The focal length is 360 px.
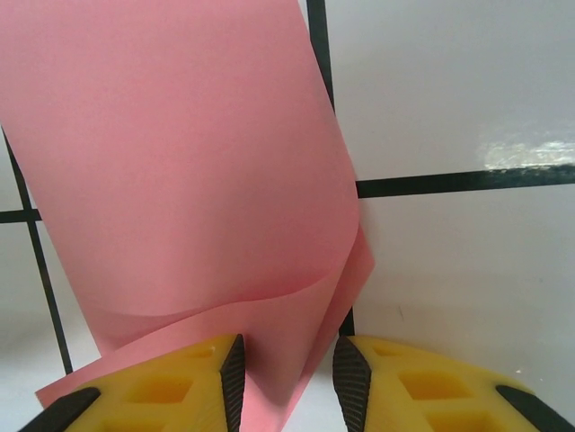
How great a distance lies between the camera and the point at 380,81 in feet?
0.243

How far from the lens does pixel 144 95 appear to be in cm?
9.1

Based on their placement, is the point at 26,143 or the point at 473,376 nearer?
the point at 473,376

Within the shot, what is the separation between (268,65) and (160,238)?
0.055 meters

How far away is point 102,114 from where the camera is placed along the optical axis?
0.097 metres

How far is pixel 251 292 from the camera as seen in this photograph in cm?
9.4

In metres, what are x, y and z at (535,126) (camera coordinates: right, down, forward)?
(0.048, -0.018, 0.068)

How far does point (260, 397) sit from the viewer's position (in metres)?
0.101

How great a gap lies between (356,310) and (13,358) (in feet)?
0.433

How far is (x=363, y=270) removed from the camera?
3.30 inches

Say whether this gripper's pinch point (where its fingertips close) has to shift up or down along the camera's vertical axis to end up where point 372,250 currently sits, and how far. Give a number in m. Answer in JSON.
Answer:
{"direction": "up", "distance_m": 0.027}

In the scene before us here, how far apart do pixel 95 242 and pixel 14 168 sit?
0.036 m

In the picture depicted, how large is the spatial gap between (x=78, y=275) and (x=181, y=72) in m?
0.073

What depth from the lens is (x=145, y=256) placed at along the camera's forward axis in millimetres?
103

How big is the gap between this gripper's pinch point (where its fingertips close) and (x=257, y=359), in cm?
1.2

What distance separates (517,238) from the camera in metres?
0.073

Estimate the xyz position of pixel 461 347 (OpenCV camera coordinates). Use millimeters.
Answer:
(40, 29, 81)

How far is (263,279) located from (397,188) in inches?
1.58

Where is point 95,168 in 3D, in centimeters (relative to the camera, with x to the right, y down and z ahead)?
(-5.5, -1.5, 10.1)

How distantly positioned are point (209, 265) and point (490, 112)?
0.244ft

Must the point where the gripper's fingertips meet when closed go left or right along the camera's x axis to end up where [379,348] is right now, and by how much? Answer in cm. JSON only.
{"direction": "right", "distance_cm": 1.9}

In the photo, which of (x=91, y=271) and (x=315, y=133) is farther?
(x=91, y=271)

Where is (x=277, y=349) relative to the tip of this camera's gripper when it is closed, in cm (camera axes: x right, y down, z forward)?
(-0.5, 0.1, 0.2)

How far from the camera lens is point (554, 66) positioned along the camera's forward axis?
2.54 inches
